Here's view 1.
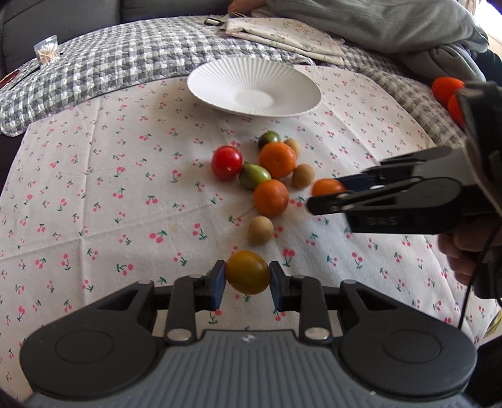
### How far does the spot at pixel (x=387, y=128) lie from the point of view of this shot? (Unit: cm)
37.2 centimetres

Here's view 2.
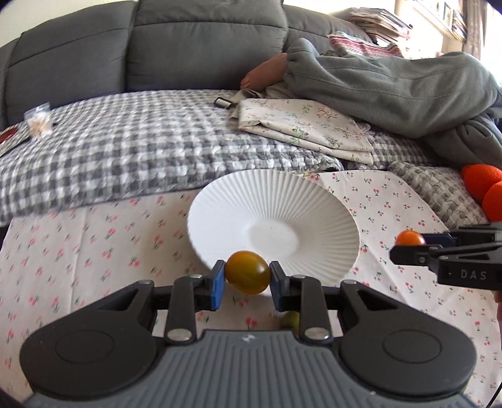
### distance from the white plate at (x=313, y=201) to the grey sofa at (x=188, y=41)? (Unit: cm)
71.3 centimetres

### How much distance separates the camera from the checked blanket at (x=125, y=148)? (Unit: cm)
34.9 centimetres

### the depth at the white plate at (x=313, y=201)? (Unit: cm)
33.7 centimetres

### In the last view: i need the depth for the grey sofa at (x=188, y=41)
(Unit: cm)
63.2 centimetres

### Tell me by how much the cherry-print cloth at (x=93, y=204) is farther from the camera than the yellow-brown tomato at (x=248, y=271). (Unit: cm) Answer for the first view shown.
9.0 centimetres

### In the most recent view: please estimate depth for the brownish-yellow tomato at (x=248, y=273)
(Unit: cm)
13.8 centimetres

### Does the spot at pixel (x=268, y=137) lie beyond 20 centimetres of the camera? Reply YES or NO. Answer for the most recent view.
YES

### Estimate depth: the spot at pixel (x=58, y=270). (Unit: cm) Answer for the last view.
22.7 centimetres

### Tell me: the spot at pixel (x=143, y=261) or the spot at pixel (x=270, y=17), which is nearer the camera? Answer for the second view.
the spot at pixel (x=143, y=261)

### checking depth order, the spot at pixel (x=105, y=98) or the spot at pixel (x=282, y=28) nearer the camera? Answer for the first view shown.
the spot at pixel (x=105, y=98)

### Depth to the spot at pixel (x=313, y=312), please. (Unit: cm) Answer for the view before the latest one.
7.2 centimetres

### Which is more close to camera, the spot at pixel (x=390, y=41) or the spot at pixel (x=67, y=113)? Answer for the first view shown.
the spot at pixel (x=67, y=113)

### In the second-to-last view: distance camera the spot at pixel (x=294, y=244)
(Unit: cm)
22.9 centimetres

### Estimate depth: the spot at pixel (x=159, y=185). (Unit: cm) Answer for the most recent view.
34.9 centimetres

